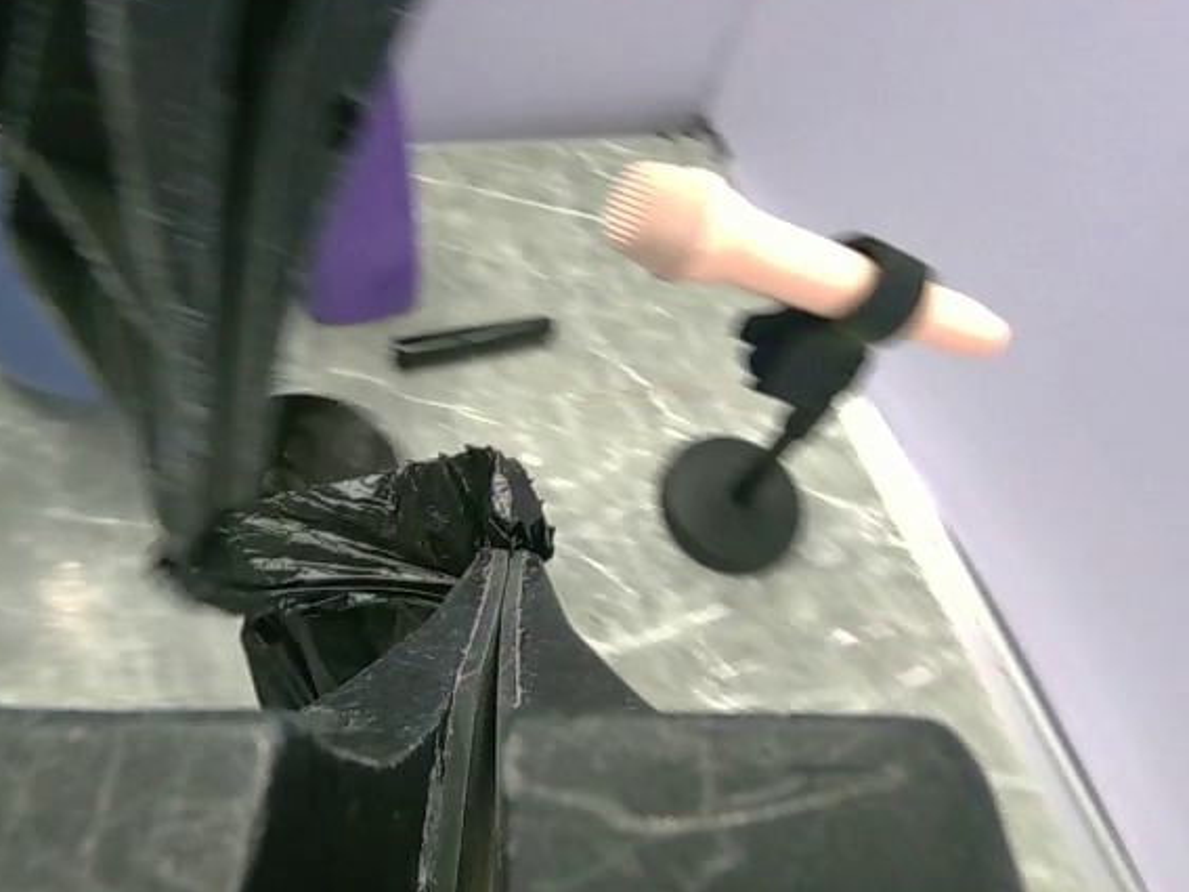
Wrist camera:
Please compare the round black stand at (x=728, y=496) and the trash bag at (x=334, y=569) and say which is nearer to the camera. the trash bag
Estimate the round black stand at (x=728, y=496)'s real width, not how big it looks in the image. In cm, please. 10.4 cm
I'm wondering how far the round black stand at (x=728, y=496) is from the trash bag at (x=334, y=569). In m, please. 0.481 m
